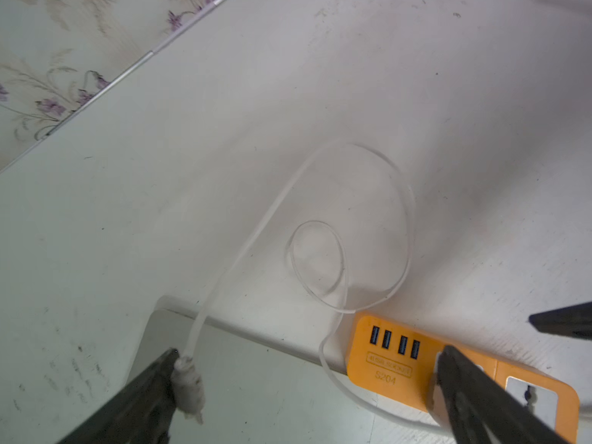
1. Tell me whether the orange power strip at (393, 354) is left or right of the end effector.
right
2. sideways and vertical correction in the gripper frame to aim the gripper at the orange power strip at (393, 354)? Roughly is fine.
right 6 centimetres; down 9 centimetres
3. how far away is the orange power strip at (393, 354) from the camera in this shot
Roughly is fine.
around 19 centimetres
